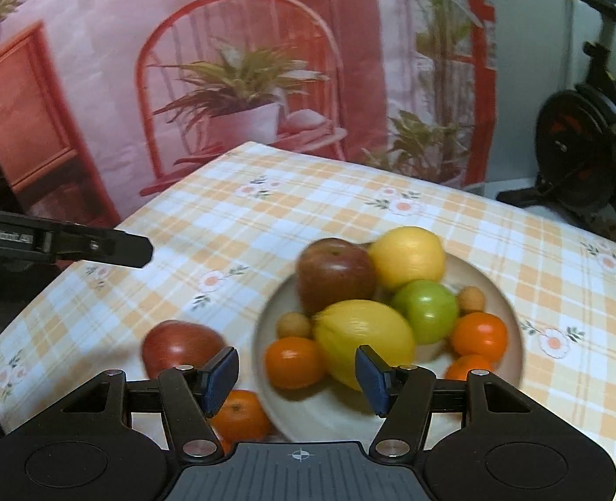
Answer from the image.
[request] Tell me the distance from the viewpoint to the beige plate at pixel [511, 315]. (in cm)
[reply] 20.6
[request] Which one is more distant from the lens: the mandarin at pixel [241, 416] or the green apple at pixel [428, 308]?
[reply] green apple
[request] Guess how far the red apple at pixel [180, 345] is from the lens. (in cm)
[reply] 18.9
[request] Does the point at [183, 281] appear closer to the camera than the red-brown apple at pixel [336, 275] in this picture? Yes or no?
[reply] No
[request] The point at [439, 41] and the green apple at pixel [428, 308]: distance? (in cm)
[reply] 73.9
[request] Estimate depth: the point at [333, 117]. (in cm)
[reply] 68.2
